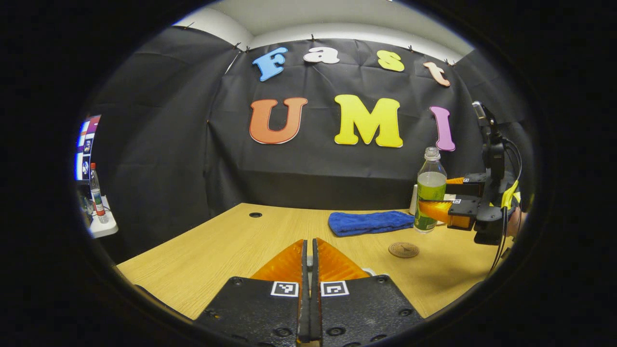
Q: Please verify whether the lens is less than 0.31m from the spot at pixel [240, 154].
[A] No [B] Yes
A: [A] No
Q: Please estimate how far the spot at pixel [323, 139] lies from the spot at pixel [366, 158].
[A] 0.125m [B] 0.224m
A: [B] 0.224m
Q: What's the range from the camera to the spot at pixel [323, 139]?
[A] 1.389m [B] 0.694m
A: [B] 0.694m
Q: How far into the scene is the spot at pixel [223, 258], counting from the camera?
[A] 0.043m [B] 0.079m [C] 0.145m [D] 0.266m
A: [D] 0.266m
